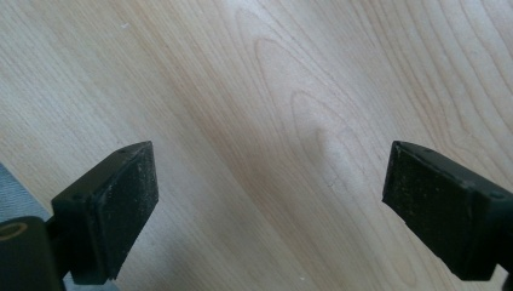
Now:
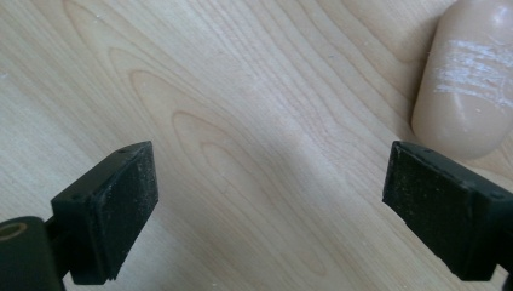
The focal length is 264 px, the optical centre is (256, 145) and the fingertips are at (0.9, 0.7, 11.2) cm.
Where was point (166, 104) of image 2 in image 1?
[286, 80]
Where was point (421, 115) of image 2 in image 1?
out of view
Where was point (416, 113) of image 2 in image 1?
out of view
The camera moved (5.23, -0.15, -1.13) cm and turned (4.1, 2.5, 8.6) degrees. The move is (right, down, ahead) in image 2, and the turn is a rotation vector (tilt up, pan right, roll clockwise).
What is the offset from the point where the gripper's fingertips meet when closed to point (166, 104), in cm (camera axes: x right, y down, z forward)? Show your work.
In image 1: (286, 80)
Lens distortion: small
With the camera's turn undone = (286, 80) rotated by (-4.1, -2.5, -8.6) degrees = (266, 97)
Disparity in x = 266 - 166 = 100 px
Pixels from centre = 266 - 256 = 10 px
Depth = (focal length * move right - pixels from centre * move ahead) / disparity = (264 * 5.23 - 10 * (-1.13)) / 100 = (1380.72 - (-11.3)) / 100 = 1392.02 / 100 = 13.9 cm
Right of the camera = (x - centre x) * depth / focal length = (166 - 256) * 13.9 / 264 = -4.7 cm
Down from the camera = (y - centre y) * depth / focal length = (104 - 145) * 13.9 / 264 = -2.2 cm
Offset = (right, down, depth) - fingertips = (-4.7, -2.2, 13.9) - (0.9, 0.7, 11.2) = (-5.6, -2.9, 2.7) cm
Between the fingers? no
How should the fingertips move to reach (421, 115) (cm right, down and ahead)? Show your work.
In image 1: out of view, so can't triangulate
Depth by eye ≈ 14.2 cm
Right of the camera = (x - centre x) * depth / focal length = (421 - 256) * 14.2 / 264 = 8.9 cm
Down from the camera = (y - centre y) * depth / focal length = (115 - 145) * 14.2 / 264 = -1.6 cm
Offset = (right, down, depth) - fingertips = (8.9, -1.6, 14.2) - (0.9, 0.7, 11.2) = (8.0, -2.3, 3.0) cm
Between the fingers? no
